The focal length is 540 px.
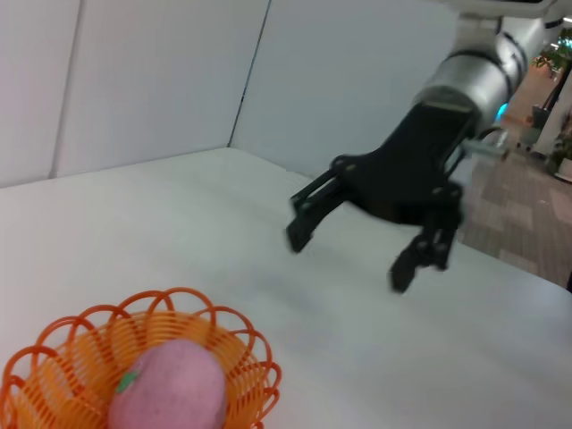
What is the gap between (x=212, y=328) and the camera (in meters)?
0.37

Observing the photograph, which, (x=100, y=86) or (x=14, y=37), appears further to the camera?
(x=100, y=86)

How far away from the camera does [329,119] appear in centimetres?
94.2

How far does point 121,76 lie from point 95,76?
0.145 ft

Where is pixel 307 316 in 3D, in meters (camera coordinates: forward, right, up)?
(0.513, 0.026, -0.094)

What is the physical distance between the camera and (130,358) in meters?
0.33

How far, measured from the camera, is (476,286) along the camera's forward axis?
716 mm

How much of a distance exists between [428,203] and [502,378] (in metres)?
0.26

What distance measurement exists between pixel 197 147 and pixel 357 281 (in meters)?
0.40

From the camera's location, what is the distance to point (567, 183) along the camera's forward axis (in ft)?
14.84

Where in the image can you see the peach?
(170, 390)

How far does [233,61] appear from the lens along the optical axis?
897 millimetres

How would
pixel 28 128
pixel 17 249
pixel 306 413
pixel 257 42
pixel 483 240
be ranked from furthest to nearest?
pixel 483 240, pixel 257 42, pixel 28 128, pixel 17 249, pixel 306 413

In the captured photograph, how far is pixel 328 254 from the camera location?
66.5 centimetres

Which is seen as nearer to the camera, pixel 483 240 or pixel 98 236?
pixel 98 236

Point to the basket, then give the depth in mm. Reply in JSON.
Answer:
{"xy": [241, 342], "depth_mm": 358}

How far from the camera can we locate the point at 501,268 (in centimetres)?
81.6

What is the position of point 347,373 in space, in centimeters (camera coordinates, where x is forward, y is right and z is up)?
(45.0, 5.5, -12.9)

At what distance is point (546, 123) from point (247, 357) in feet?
15.77
